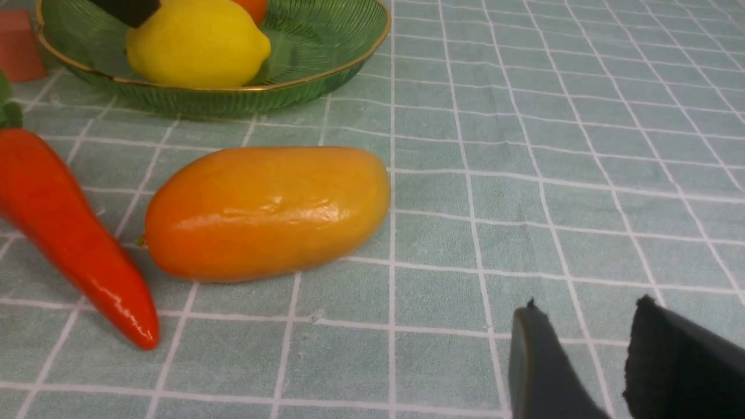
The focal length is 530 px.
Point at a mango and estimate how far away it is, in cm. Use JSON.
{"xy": [268, 212], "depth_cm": 23.4}
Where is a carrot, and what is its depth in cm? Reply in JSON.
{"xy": [70, 232], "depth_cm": 23.9}
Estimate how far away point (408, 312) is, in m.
0.26
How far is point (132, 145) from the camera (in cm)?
33.0
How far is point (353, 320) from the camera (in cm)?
25.1
